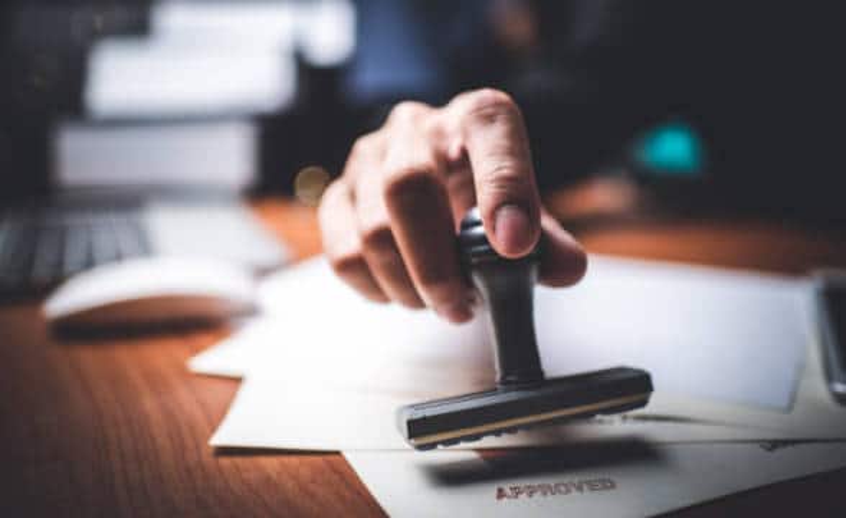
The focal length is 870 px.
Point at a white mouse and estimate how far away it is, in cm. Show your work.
Location: (151, 294)
Edges: (45, 302), (253, 285)
Span in the image = √((253 - 45)² + (302 - 285)²) = 209 px
Real span ≈ 10.8 cm
Depth = focal length · real span / span in the image = 870 · 10.8 / 209 = 45.0 cm
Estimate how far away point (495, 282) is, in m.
0.352
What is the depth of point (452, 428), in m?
0.305
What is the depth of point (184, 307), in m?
0.452
